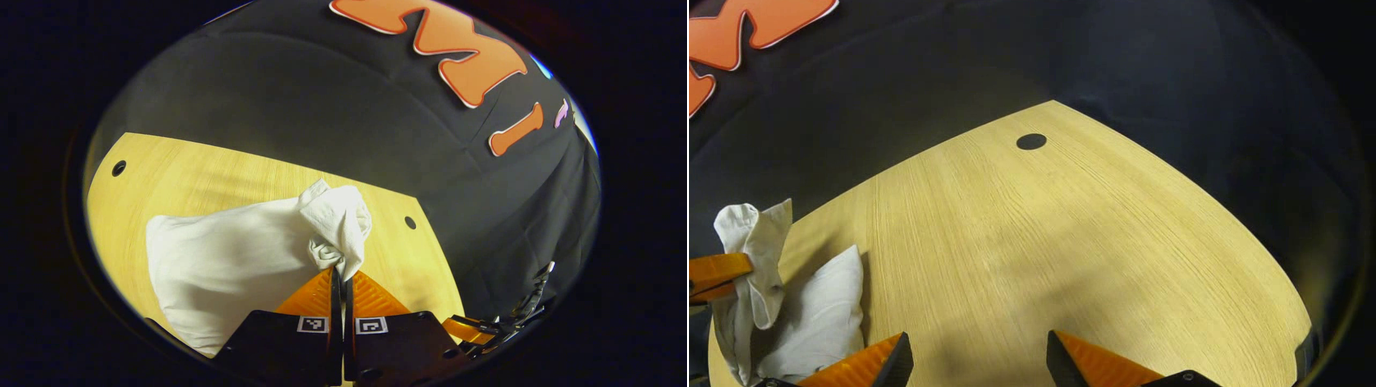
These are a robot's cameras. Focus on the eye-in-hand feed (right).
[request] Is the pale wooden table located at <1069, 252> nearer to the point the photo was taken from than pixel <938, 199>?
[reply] yes
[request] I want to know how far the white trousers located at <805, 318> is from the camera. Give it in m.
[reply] 0.204
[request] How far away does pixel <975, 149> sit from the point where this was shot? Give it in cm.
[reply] 49.6
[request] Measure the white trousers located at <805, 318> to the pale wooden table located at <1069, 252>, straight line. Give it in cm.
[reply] 34.8
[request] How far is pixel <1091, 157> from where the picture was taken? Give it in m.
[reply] 0.406
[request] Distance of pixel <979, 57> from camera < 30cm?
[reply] no
